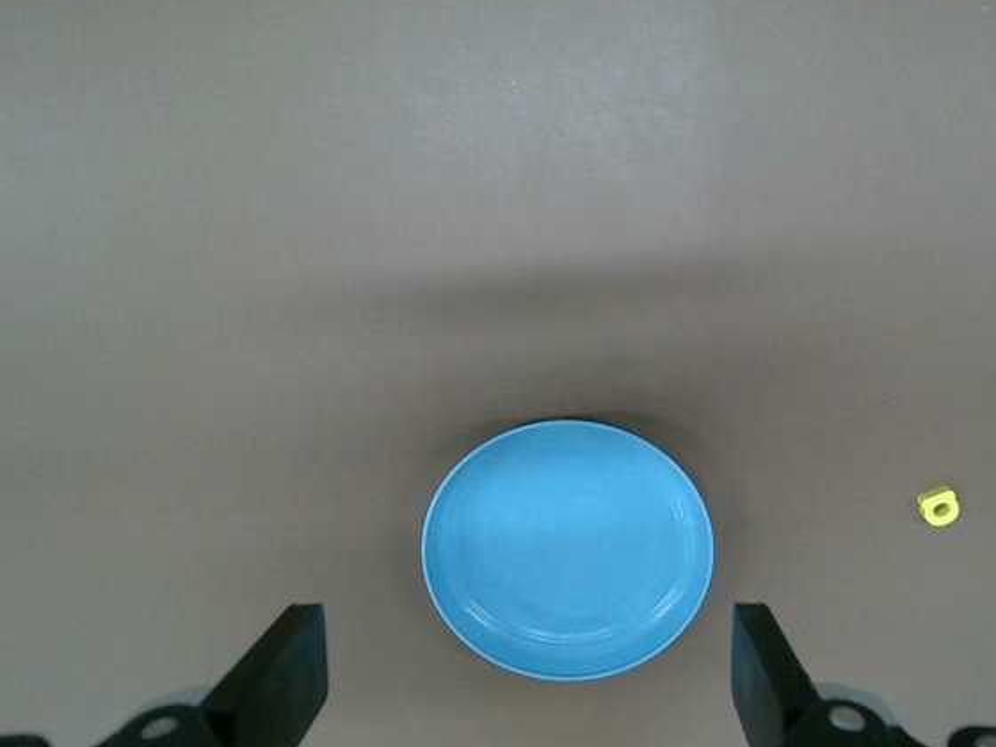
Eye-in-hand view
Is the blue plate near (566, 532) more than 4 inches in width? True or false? true
